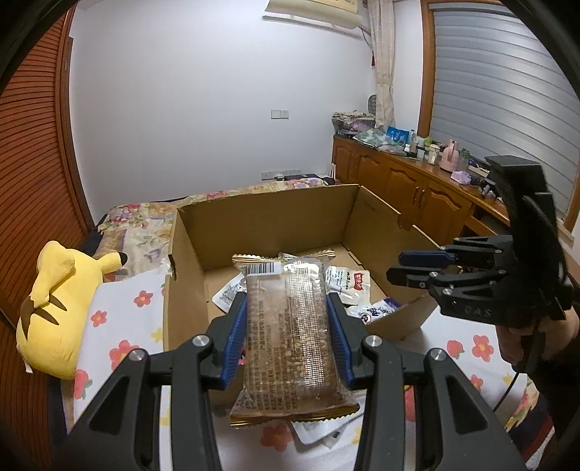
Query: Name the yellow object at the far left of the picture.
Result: A yellow plush toy or cushion.
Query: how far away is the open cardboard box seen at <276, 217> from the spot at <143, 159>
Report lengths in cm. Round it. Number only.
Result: 186
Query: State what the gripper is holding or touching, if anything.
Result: The gripper is holding a clear plastic package with brown contents and a barcode label near its top.
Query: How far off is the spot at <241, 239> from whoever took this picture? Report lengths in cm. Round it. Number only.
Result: 35
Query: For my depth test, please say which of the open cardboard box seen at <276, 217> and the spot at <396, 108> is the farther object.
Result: spot at <396, 108>
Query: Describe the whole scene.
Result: A large open cardboard box with several packaged items inside sits on a white surface with a floral pattern, and a clear package with brown contents is held up in front of it by a black gripper. Another black device is held by a hand on the right, and a yellow plush item is on the left. Behind them are a plain pale wall, a wooden cabinet with assorted items on top, and a window with closed blinds.
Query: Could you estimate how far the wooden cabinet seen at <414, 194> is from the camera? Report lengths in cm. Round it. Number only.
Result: 134
